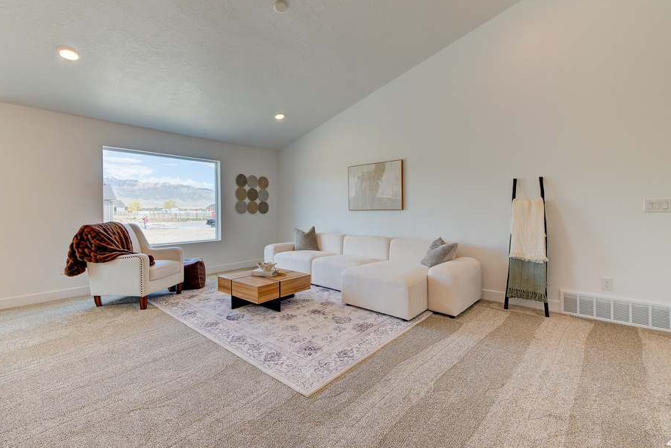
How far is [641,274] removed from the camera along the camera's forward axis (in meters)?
2.84

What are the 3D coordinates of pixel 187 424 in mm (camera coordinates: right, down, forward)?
(-759, 1016, 1515)

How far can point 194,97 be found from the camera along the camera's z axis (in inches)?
143

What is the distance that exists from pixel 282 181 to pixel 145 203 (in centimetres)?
253

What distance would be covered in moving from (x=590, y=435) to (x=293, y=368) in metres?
1.60

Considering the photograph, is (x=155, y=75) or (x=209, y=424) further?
(x=155, y=75)

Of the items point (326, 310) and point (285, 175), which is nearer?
point (326, 310)

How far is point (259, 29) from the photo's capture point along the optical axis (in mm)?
2793

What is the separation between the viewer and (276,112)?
175 inches

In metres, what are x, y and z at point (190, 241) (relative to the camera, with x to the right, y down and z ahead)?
(-2.42, 0.29, 4.83)

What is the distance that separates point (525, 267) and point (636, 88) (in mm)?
1879

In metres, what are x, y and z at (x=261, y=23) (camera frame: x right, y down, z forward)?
(-0.71, -1.92, 2.72)

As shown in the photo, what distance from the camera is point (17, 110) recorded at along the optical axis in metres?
3.18

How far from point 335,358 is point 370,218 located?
2.73m

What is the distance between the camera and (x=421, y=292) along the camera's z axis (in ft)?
9.97

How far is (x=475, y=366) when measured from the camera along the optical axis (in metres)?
2.10

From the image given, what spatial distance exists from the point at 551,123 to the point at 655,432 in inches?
106

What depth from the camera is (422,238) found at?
4.07 metres

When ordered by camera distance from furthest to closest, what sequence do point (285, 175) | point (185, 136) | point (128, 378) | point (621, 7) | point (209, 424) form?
point (285, 175)
point (185, 136)
point (621, 7)
point (128, 378)
point (209, 424)

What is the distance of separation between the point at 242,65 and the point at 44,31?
1.68 meters

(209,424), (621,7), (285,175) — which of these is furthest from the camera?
(285,175)

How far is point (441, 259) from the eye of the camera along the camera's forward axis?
333 cm

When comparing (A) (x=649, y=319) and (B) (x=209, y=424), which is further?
(A) (x=649, y=319)
